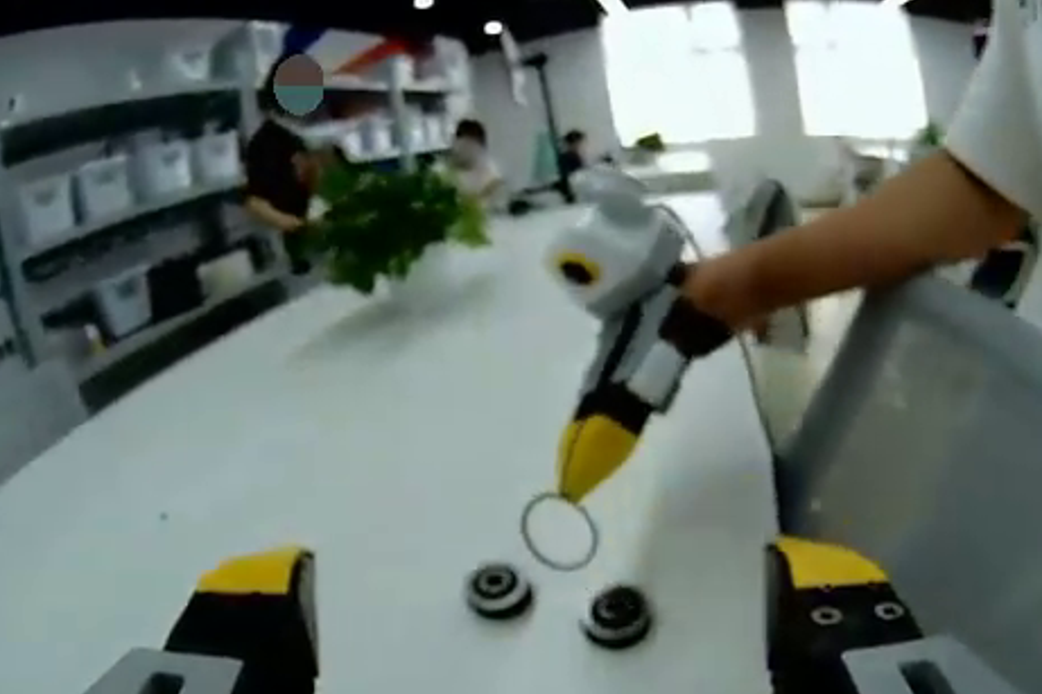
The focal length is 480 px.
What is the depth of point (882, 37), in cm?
339.1
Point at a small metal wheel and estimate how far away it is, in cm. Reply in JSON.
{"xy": [500, 593], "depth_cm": 27.3}
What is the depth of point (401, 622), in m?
0.28
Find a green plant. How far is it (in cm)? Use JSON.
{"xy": [385, 220], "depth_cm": 81.7}
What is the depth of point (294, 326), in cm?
101.0
